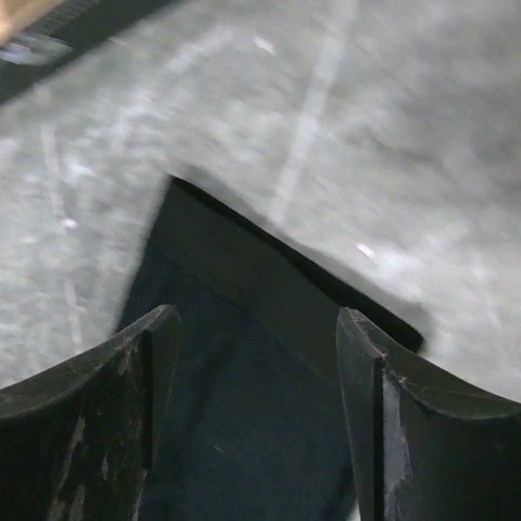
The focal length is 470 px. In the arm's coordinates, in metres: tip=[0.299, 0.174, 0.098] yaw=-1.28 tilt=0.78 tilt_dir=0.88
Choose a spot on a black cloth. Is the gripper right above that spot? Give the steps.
Black cloth: pixel (253, 460)
Spot straight below the gripper: (355, 257)
Gap right in the image ~ -0.057 m
Gap up in the image ~ -0.132 m
Image right, in the arm's axes = (cos(yaw), sin(yaw)) = (cos(-1.28), sin(-1.28)) = (0.287, -0.958)
Image up, in the arm's axes = (-sin(yaw), cos(yaw)) = (0.958, 0.287)
Move = gap right * image right + gap up * image up = -0.057 * (0.287, -0.958) + (-0.132) * (0.958, 0.287) = (-0.143, 0.017) m
Goal = tip + move = (0.299, 0.174) + (-0.143, 0.017) = (0.156, 0.191) m
Distance to move = sqrt((-0.143)**2 + 0.017**2) = 0.144 m
Lined up (within 0.02 m)? 0.144 >= 0.02, so no
